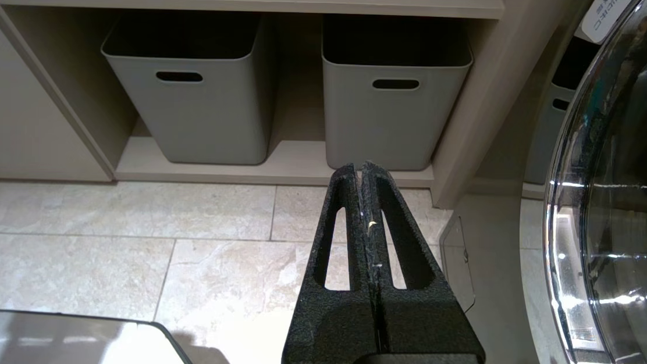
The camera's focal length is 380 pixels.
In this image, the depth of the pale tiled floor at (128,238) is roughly 0.79 metres.
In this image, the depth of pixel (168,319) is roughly 0.69 metres.
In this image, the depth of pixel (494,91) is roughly 0.55 metres.
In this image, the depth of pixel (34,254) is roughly 0.76 metres.
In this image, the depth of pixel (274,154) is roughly 0.87 metres.
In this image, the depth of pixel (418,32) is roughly 0.76 metres.
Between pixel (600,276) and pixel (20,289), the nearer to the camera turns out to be pixel (600,276).
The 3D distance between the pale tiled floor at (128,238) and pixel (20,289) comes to 0.21 metres.
